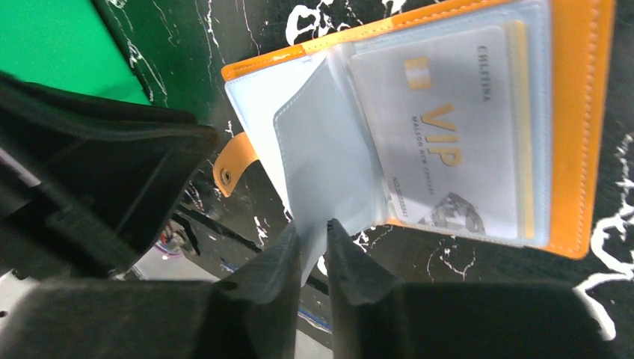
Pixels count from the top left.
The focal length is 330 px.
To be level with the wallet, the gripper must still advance 0.016 meters.
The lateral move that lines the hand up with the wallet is 0.042 meters to the right.
